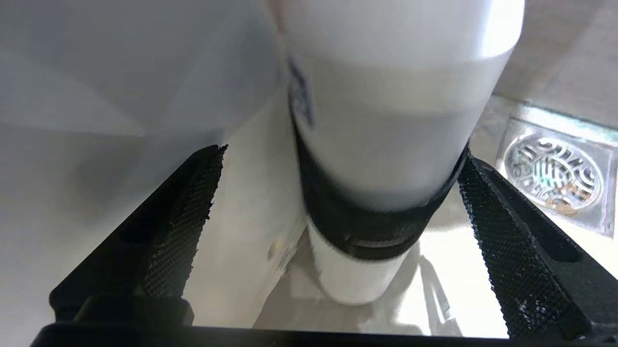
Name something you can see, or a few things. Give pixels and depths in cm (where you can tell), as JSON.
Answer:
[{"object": "metal floor drain", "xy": [555, 175], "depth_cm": 27.3}, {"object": "black band", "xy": [370, 225]}]

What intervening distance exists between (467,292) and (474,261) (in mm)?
25

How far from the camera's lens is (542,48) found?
270mm

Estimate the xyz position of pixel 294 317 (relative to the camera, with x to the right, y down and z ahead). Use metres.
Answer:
(-0.011, 0.106, 0.228)

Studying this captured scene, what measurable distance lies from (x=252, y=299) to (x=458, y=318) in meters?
0.148

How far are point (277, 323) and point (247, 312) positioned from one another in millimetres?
25

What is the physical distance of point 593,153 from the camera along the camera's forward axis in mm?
281

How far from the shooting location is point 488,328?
0.217 m

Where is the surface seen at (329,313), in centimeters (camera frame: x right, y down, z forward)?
(1.4, 10.2, 22.9)

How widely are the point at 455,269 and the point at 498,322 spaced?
4.4cm

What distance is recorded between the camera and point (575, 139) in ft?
0.950

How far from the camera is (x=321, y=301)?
23.4 cm

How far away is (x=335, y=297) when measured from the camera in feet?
0.744

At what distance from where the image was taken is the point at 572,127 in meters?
0.296

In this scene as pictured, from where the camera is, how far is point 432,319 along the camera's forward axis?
0.222 meters
